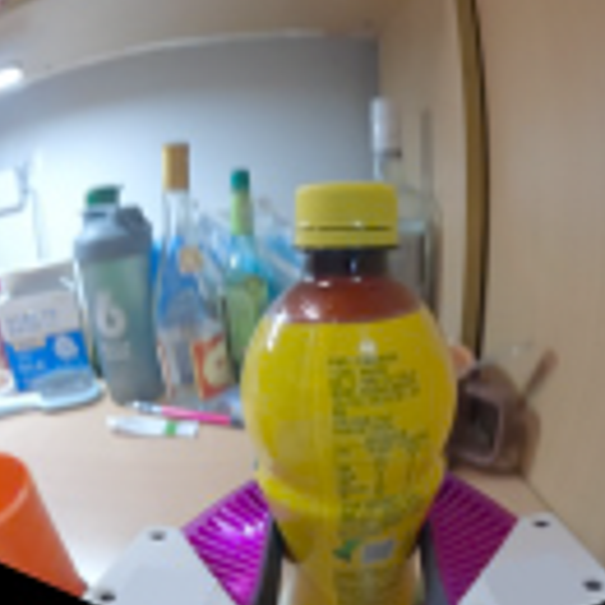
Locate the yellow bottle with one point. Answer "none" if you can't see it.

(353, 441)

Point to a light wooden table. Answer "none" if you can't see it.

(108, 487)

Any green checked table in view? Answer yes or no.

no

